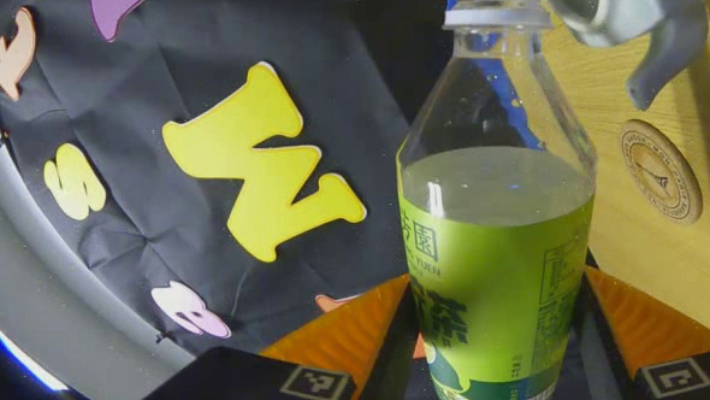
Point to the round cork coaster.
[662, 172]
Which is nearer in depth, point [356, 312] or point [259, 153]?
point [356, 312]
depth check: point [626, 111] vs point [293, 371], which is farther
point [626, 111]
